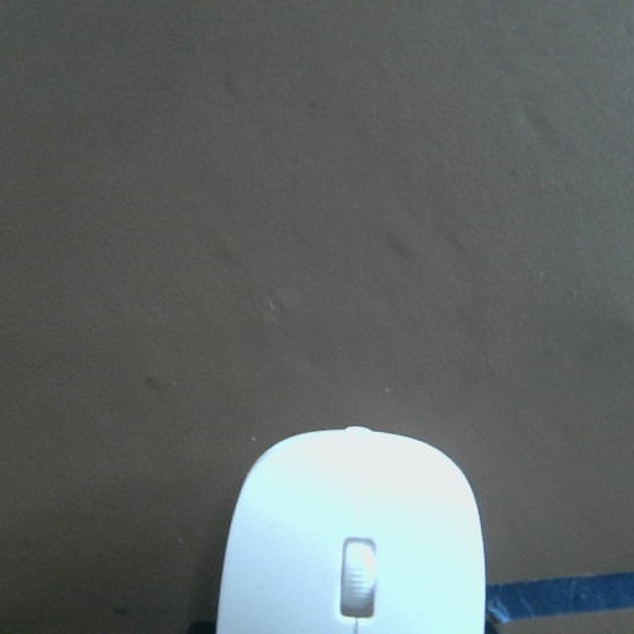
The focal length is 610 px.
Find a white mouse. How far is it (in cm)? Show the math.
Position in the image: (357, 534)
Endpoints: (230, 530), (480, 530)
Apparent span = 480 - 230 = 250 px
Actual span ≈ 5.0 cm
Distance from the camera = focal length * actual span / apparent span = 610 * 5.0 / 250 = 12.2 cm
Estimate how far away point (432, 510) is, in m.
0.12
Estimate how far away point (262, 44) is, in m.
0.14
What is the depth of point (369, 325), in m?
0.15
